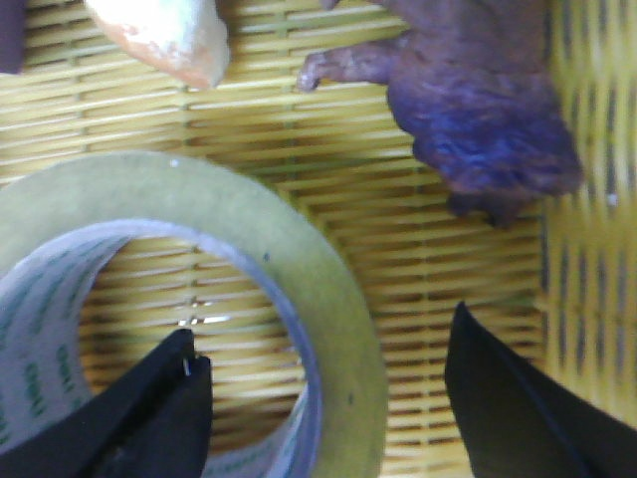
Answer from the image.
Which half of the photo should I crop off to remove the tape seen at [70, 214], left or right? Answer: left
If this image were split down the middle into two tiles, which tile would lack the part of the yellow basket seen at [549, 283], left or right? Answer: left
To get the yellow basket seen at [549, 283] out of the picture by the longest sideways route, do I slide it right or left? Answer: left
